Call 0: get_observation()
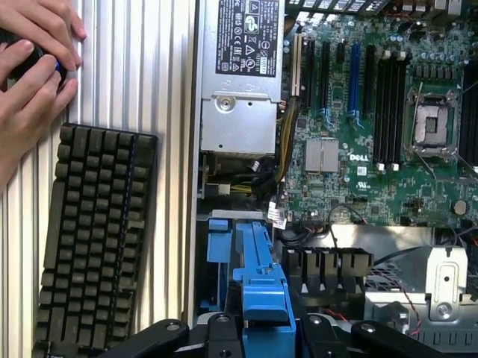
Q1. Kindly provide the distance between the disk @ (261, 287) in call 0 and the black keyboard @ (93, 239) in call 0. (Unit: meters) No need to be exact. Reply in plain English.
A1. That's roughly 0.34 metres.

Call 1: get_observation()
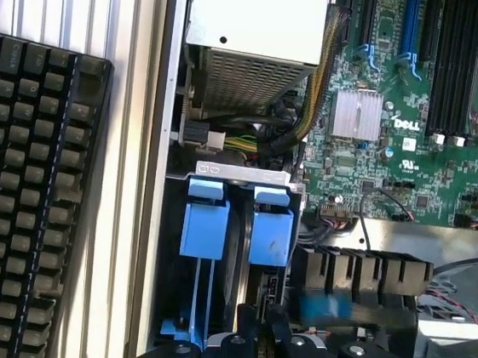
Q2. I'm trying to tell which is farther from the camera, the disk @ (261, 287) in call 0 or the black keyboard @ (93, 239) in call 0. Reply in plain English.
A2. The black keyboard is the farther one.

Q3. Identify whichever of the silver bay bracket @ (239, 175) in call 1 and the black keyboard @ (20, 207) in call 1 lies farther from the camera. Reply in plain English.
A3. The black keyboard, it's more distant.

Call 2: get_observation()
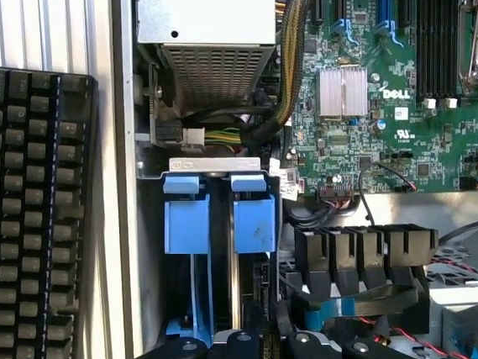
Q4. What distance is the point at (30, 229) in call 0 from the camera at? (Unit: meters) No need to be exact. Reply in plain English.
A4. That's 0.41 metres.

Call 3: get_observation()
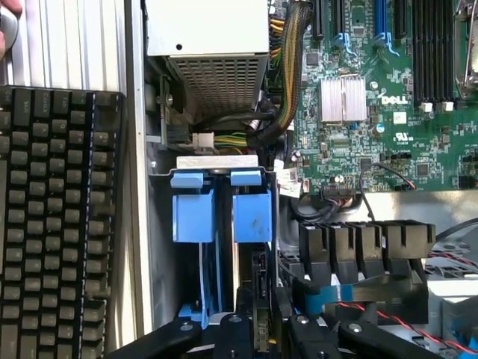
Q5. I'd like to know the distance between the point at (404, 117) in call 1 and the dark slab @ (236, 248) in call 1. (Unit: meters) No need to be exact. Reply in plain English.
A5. Around 0.23 metres, point to point.

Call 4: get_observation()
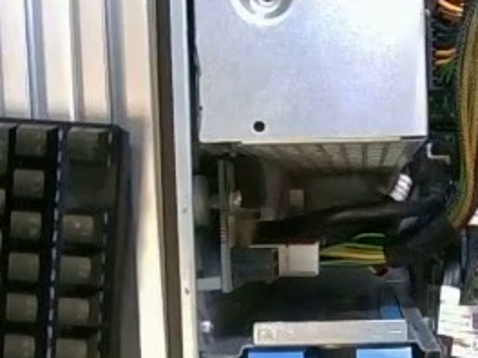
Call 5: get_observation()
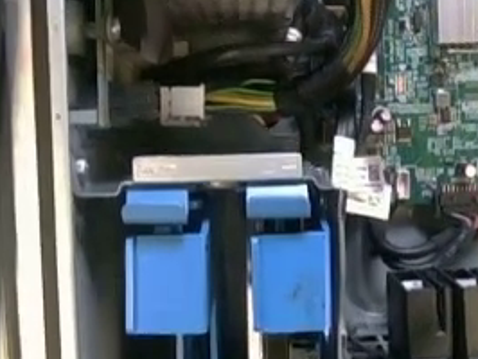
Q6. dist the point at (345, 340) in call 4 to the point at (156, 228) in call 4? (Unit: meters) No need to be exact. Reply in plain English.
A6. They're about 0.19 metres apart.

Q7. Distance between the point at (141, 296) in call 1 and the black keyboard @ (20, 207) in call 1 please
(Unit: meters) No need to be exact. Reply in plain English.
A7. approx 0.19 metres

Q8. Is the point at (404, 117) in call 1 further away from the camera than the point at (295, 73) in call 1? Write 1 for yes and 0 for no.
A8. 1

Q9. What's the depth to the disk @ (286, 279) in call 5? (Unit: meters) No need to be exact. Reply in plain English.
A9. The disk @ (286, 279) in call 5 sits about 0.19 metres away.

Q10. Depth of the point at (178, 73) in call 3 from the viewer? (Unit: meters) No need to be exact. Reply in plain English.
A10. Approximately 0.18 metres.

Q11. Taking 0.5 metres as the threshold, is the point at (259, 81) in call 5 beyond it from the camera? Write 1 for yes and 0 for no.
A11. 0

